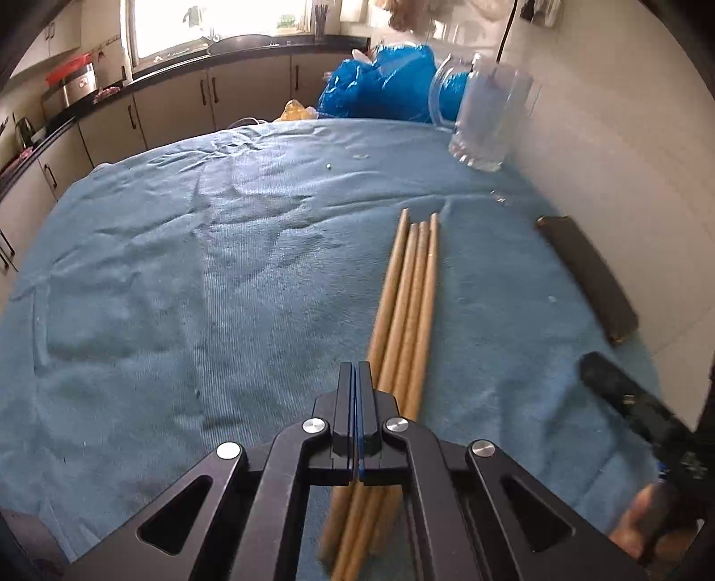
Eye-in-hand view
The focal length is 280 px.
**How far is the blue cloth at x=178, y=276 from me, looking through this camera? Answer in cm. Number only.**
16.1

**What is the depth value of the spot at x=516, y=170? Answer in cm. Number only.**
32.9

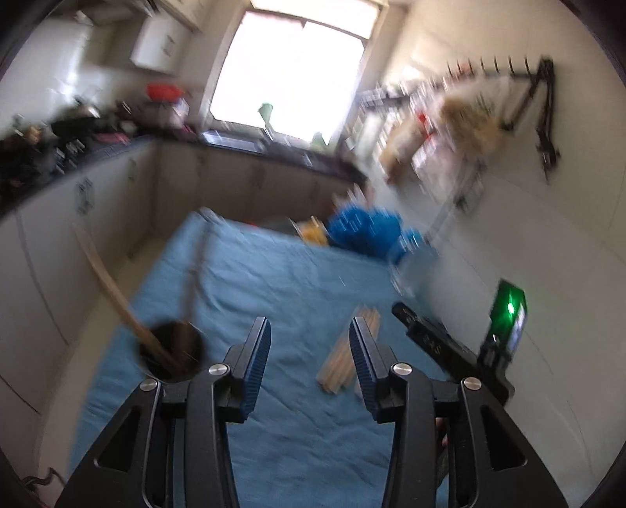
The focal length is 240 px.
**How far is the spot at x=330, y=54 from me, looking through this camera? Answer in cm. Number only.**
149.3

**What is the depth value of the green light at x=509, y=313? Answer in cm. Number only.**
15.0

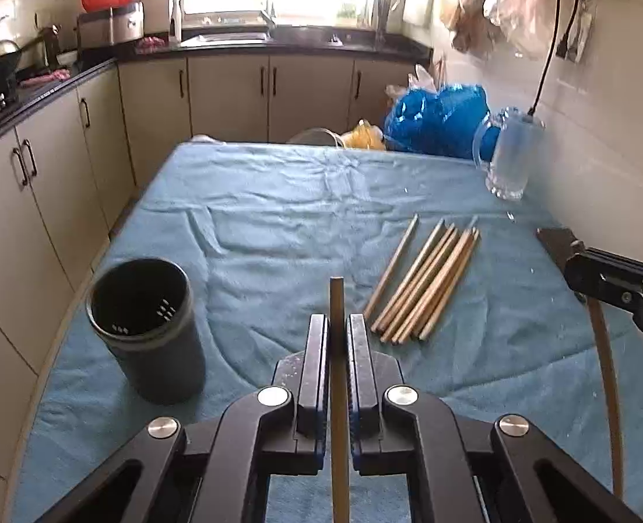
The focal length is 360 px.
**How far is the spot at x=300, y=85 from me, looking through this camera? Answer in cm. Number only.**
142.1

**What is the depth value of the spot at x=388, y=129? Answer in cm. Number only.**
95.7

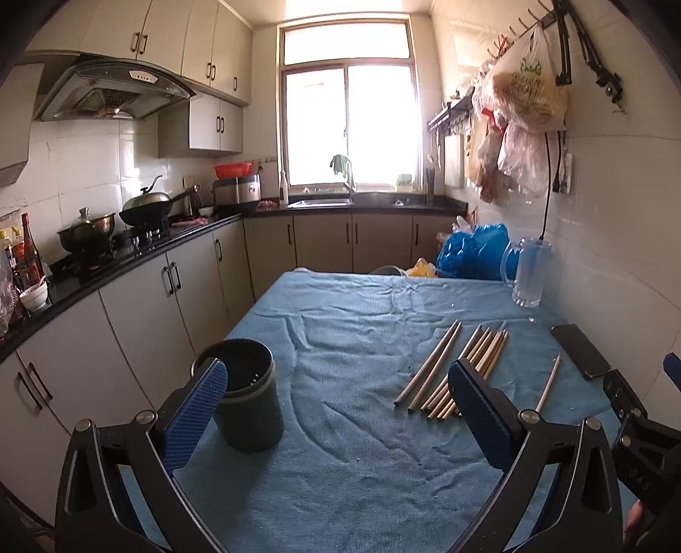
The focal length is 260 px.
**How far is the dark cylindrical utensil holder at x=249, y=396 from me, looking through this camera? Answer in cm. Number only.**
19.7

**What is the depth value of the spot at x=310, y=227? Answer in cm. Number only.**
159.5

